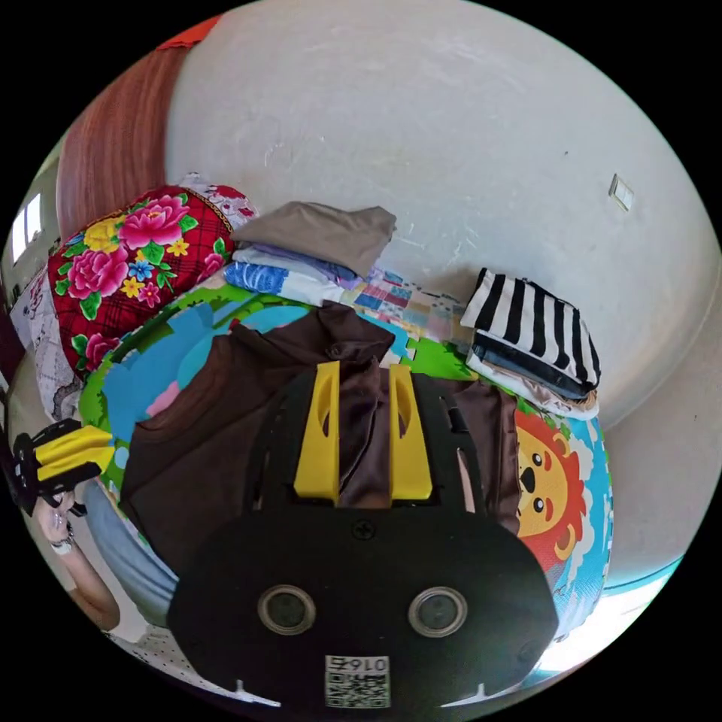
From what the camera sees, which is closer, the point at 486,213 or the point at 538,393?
the point at 538,393

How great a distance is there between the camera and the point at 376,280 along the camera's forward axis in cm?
76.6

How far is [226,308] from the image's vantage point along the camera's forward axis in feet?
1.72

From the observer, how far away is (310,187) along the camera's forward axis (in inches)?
24.55

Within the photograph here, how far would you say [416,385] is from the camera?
0.10 metres

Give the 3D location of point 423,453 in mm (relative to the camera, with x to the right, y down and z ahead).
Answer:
(21, 30, 70)

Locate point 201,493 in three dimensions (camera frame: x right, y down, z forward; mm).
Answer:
(-247, 191, 232)

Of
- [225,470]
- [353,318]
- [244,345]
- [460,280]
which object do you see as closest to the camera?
[225,470]

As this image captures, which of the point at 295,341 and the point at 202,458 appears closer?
the point at 202,458

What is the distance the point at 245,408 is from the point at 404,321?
0.48m

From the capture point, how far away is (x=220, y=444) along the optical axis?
0.29m

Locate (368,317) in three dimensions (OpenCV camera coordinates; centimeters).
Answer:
(1.0, -14.3, 59.7)

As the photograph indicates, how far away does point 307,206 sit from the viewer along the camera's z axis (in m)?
0.60

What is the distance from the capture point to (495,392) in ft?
1.50

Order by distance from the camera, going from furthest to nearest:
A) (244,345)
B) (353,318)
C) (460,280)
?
(460,280) → (353,318) → (244,345)

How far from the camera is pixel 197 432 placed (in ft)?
0.95

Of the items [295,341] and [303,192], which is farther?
[303,192]

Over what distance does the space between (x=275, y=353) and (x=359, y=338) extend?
0.624ft

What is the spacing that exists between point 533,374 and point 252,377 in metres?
0.66

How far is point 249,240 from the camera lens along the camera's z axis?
1.609 feet

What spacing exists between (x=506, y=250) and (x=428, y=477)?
83.0cm

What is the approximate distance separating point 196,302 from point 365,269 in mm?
523

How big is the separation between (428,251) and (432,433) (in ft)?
2.60
